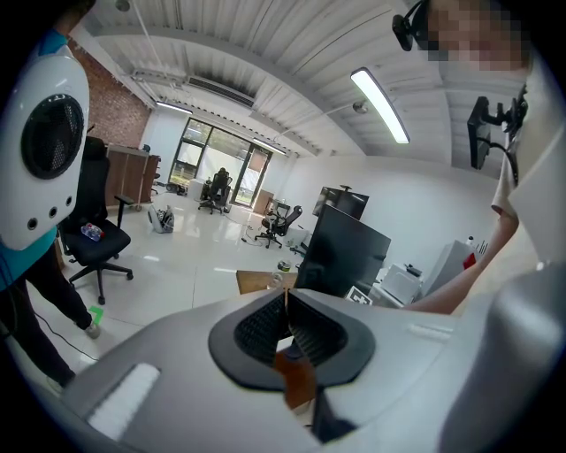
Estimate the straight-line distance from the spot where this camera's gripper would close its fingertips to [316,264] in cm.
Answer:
18.8

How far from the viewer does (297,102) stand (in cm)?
198.0

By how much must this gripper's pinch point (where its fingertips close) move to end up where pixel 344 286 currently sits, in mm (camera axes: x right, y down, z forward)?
(188, 152, 283)

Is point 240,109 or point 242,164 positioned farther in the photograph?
point 242,164

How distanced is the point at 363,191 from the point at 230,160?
459.1 cm

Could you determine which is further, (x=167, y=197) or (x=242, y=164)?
(x=242, y=164)

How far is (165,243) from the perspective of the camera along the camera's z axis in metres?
1.46

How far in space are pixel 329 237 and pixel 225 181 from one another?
347.6cm

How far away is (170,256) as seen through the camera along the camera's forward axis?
1.32 m

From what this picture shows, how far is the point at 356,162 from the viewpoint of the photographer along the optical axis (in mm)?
2752

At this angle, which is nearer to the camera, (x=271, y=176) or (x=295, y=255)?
(x=295, y=255)

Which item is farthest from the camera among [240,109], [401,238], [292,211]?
[292,211]

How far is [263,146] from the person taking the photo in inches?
190.80

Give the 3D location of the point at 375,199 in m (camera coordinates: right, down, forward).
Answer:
(1.751, -0.469, 2.268)

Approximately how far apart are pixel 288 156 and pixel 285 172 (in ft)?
2.36

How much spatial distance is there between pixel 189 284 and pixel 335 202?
2.69 metres

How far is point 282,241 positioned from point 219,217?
1766mm

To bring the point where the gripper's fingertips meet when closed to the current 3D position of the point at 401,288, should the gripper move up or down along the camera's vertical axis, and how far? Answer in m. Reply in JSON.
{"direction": "down", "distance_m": 0.481}

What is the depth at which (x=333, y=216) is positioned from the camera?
0.27 m

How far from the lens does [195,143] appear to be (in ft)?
12.59

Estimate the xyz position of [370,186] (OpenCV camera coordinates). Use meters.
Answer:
(1.755, -0.764, 2.388)

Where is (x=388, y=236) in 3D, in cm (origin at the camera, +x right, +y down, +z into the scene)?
(177.9, 22.2, 194.2)

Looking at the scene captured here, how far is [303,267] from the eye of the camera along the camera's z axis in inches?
10.48

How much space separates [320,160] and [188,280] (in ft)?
13.88

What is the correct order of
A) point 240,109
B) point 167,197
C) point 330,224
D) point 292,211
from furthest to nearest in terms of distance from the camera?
1. point 292,211
2. point 167,197
3. point 240,109
4. point 330,224

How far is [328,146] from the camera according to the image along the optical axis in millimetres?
3363

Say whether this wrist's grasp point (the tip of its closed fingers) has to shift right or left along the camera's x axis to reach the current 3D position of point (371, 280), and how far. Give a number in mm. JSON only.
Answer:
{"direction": "right", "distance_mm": 422}
